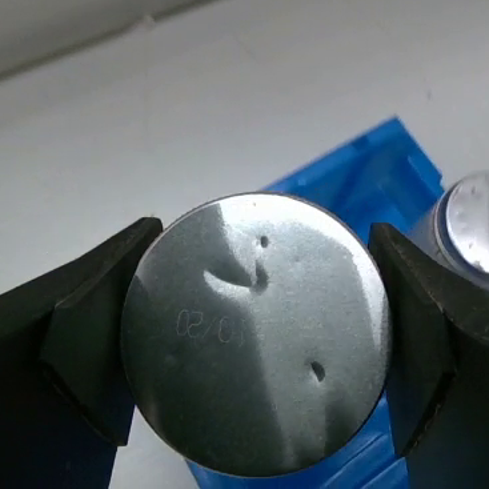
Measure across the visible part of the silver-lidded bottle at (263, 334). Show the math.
True size ≈ 5.6 cm
Edges: (121, 334), (389, 334)
Size in pixels = 389 - 121 = 268 px
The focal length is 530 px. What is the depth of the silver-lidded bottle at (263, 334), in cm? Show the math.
Depth = focal length × true size / size in pixels = 530 × 5.6 / 268 = 11.1 cm
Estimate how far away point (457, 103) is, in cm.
47.1
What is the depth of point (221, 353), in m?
0.109
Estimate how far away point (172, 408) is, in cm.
10.6
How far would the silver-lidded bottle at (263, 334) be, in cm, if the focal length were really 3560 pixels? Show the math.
Depth = focal length × true size / size in pixels = 3560 × 5.6 / 268 = 74.4 cm
